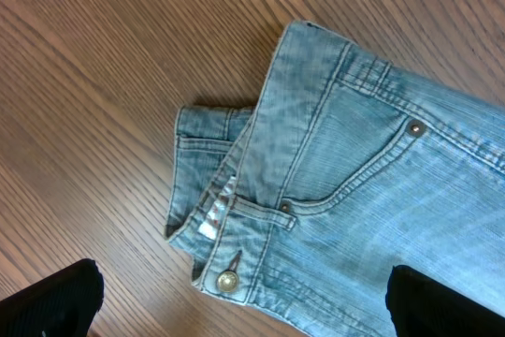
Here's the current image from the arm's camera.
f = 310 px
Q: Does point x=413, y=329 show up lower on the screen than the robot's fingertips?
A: Yes.
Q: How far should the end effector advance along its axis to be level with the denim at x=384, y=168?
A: 129 millimetres.
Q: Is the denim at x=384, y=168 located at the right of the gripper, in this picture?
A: Yes.
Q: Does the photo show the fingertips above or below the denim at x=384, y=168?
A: Below.
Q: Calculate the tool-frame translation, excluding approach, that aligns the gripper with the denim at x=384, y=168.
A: 103 millimetres right; 25 millimetres down.
